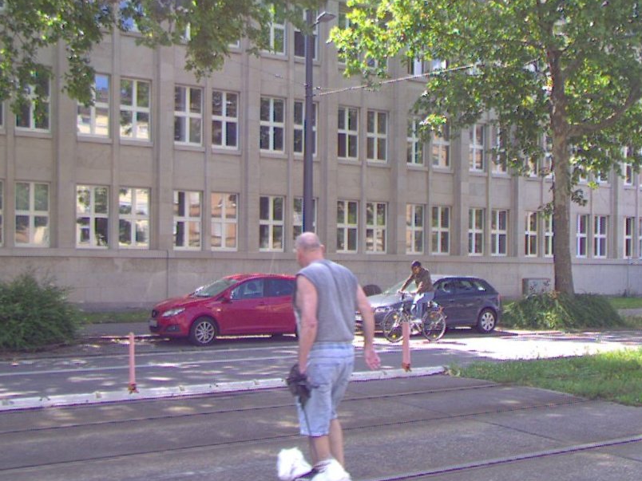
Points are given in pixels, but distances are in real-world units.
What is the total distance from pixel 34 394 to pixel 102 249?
17.3m

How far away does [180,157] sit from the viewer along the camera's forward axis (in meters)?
27.1

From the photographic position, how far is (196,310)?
16006 millimetres

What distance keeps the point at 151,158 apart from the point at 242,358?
51.2 ft

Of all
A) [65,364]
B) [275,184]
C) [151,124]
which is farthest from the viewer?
[275,184]

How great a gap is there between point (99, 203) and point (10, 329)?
17494 millimetres

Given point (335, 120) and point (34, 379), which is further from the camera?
point (335, 120)

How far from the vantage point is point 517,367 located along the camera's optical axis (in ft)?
35.5

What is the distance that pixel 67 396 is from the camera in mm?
8419

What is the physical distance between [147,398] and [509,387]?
414 centimetres

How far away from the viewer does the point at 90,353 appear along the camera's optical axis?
13077 mm

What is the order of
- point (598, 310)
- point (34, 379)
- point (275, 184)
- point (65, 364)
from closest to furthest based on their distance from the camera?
point (34, 379)
point (65, 364)
point (598, 310)
point (275, 184)

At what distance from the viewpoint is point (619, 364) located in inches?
437

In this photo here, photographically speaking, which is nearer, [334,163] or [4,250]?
[4,250]

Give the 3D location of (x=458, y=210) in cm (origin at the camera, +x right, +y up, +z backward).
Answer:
(577, 122, -3330)

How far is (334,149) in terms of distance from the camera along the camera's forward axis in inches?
1404

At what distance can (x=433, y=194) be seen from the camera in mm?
32961

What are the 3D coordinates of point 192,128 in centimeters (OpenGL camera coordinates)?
(-459, 384, -2794)

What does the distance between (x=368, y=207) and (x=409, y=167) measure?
8.19ft

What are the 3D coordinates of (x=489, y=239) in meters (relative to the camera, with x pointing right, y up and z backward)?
(7.50, 0.03, -35.51)

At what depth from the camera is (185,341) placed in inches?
613

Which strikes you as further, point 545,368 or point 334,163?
point 334,163

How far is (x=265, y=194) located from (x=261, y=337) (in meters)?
13.3
